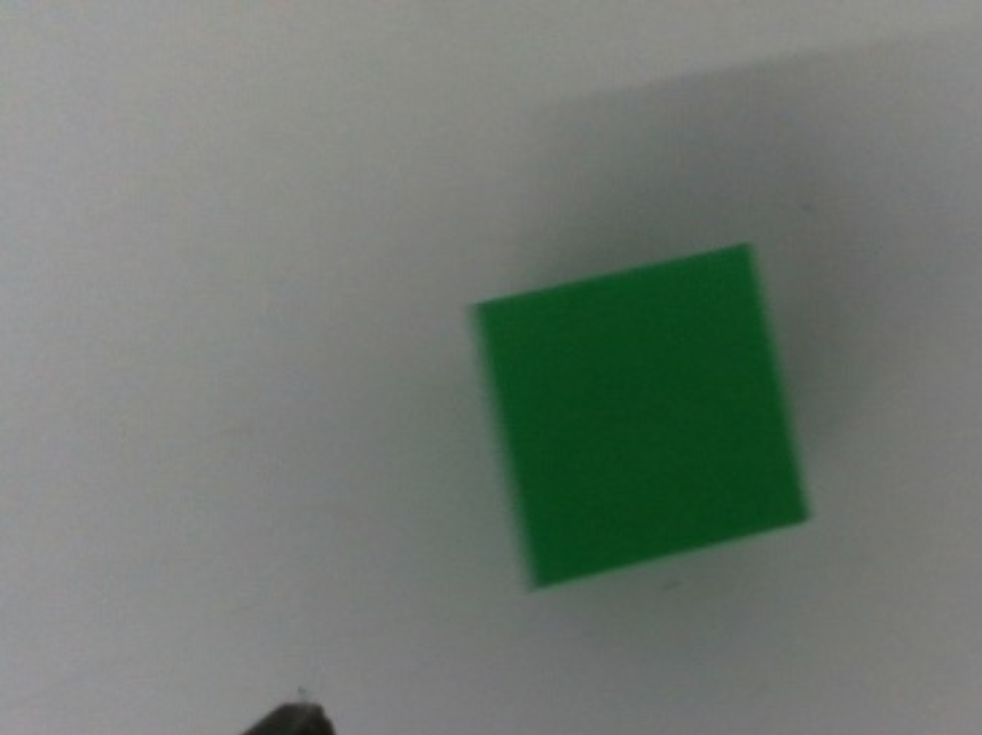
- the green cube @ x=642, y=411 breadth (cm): 4.9
